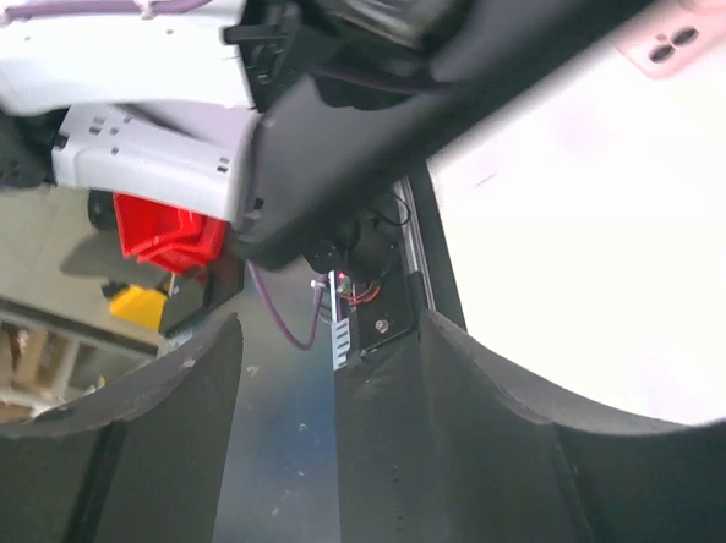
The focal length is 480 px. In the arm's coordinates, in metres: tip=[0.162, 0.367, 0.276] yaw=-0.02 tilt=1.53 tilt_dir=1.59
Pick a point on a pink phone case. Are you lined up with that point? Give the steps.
Pink phone case: at (683, 26)
Where the gripper would land, going straight down: (624, 464)
Offset right in the image ≈ 0.154 m
Offset up in the image ≈ 0.302 m
Image right, in the arm's axes = (cos(yaw), sin(yaw)) = (cos(-0.02), sin(-0.02)) = (1.000, -0.020)
Image up, in the arm's axes = (-sin(yaw), cos(yaw)) = (0.020, 1.000)
Move = offset right * image right + offset up * image up = 0.154 * (1.000, -0.020) + 0.302 * (0.020, 1.000) = (0.160, 0.299) m
Target = tip + move = (0.162, 0.367) + (0.160, 0.299) = (0.322, 0.666) m
Distance to move = sqrt(0.160^2 + 0.299^2) = 0.339 m
Lined up (within 0.02 m)? 0.339 >= 0.02, so no
